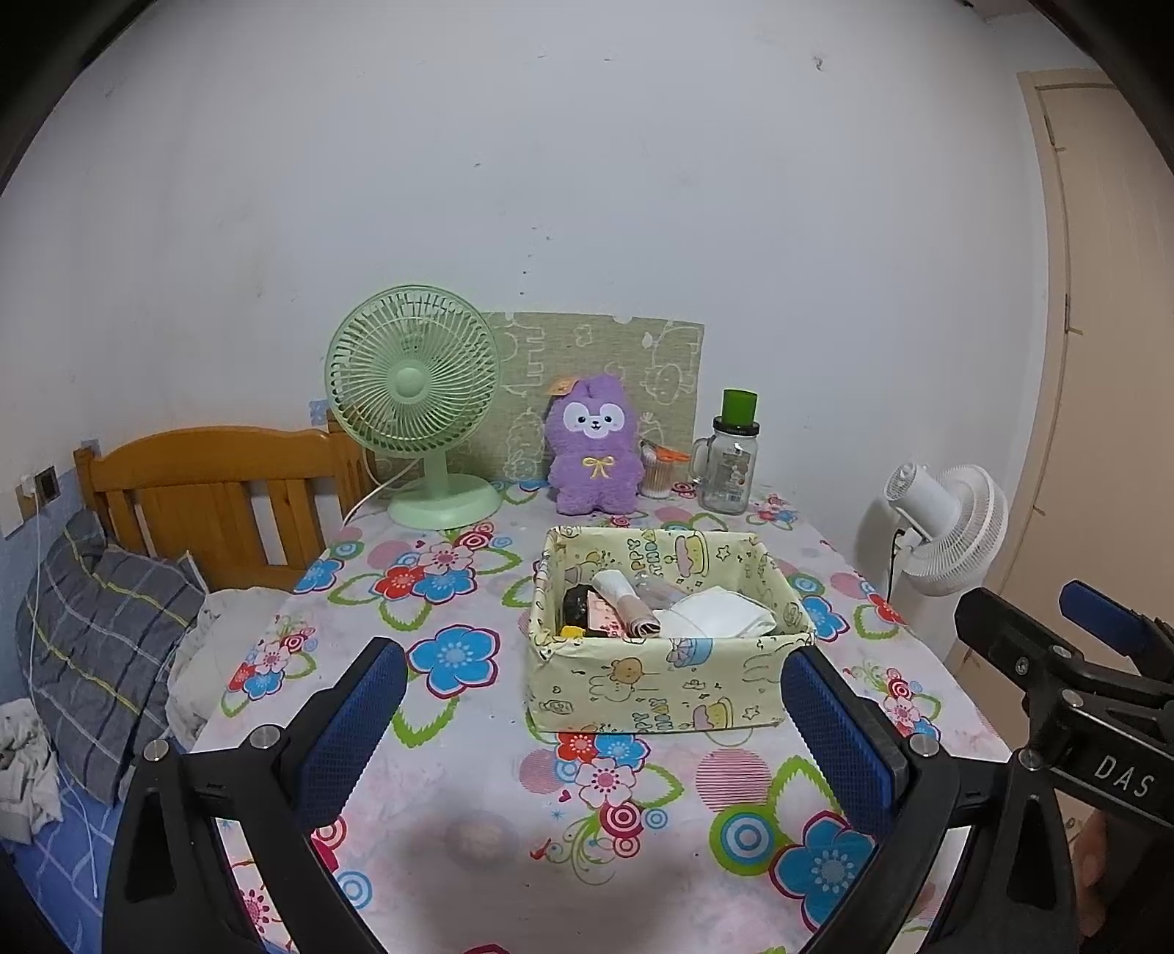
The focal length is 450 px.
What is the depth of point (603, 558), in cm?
40.4
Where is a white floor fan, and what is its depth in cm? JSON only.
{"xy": [952, 534], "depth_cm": 66.1}
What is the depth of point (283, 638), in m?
0.359
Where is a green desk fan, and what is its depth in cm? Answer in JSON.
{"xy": [413, 356], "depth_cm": 45.9}
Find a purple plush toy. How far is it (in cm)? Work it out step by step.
Pixel: (596, 468)
Endpoints: (552, 448), (636, 442)
Apparent span = sqrt((636 - 552)**2 + (448 - 442)**2) = 84 px
Actual span ~ 12.5 cm
Distance = focal length * actual span / apparent span = 450 * 12.5 / 84 = 67.0 cm
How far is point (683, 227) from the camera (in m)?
0.617
